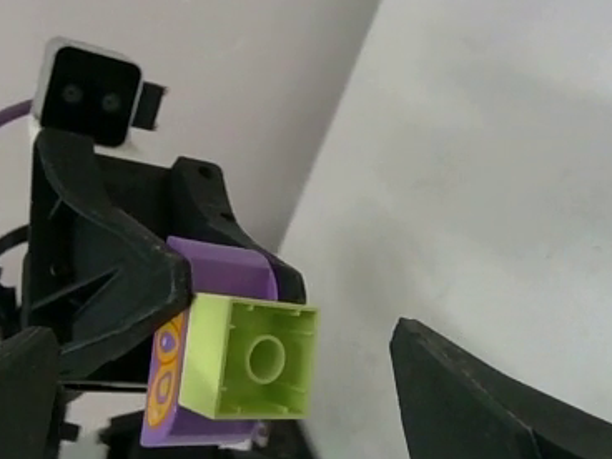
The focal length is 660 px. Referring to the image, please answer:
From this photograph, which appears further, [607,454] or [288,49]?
[288,49]

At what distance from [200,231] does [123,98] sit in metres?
0.089

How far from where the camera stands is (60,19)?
61.5cm

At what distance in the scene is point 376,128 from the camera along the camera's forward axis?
0.564m

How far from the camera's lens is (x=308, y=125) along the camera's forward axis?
72.4 centimetres

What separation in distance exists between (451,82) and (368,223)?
0.407ft

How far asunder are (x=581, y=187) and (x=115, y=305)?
0.240m

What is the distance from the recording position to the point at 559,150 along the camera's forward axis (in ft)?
1.171

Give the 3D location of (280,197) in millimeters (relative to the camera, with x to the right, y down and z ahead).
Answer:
(-30, -36, 745)

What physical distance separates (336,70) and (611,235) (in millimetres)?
448

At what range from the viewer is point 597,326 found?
30.2 centimetres

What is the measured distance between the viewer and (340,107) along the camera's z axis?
656mm

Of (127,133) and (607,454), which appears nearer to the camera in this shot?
(607,454)

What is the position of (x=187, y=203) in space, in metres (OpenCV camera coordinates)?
(-0.049, -0.011, 0.269)

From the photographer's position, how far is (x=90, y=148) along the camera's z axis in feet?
0.851

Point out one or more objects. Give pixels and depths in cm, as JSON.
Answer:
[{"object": "yellow-green brick", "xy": [248, 361], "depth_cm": 16.7}]

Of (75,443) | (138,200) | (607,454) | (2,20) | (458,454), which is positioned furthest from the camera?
(2,20)

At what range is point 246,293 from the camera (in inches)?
7.57
